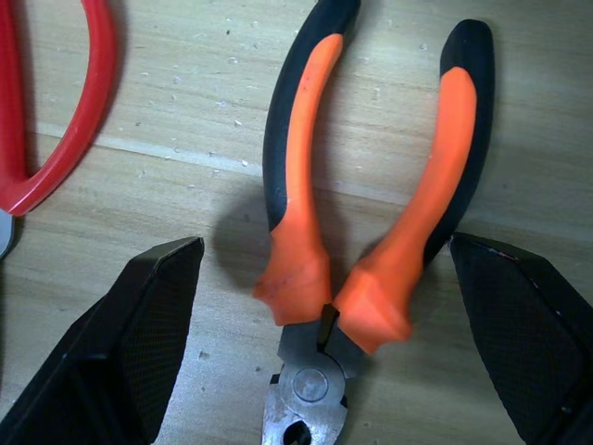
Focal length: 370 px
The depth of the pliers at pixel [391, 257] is 4 inches.
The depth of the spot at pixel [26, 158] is 5 inches.
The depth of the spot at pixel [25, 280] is 5 inches.
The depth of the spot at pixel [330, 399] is 4 inches.
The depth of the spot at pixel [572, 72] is 4 inches.
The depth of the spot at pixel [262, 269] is 4 inches.
